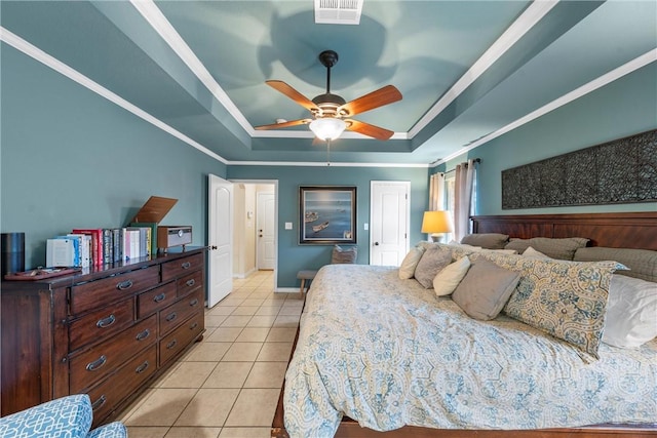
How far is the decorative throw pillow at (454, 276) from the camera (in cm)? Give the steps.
Edge pixels: (466, 255), (436, 295)
Real size ≈ 38.6 cm
Size in the image = √((466 - 436)² + (295 - 255)²) = 50 px
Focal length ≈ 250 px
Distance from the camera = focal length · real size / size in the image = 250 · 38.6 / 50 = 193.0 cm
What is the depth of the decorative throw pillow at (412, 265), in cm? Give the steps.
Edge pixels: (417, 246), (403, 279)
Real size ≈ 36.8 cm
Size in the image = √((417 - 403)² + (279 - 246)²) = 36 px
Distance from the camera = focal length · real size / size in the image = 250 · 36.8 / 36 = 255.6 cm
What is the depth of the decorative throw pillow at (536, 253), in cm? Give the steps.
Edge pixels: (521, 255), (553, 259)
Real size ≈ 24.3 cm
Size in the image = √((553 - 521)² + (259 - 255)²) = 32 px
Distance from the camera = focal length · real size / size in the image = 250 · 24.3 / 32 = 189.8 cm
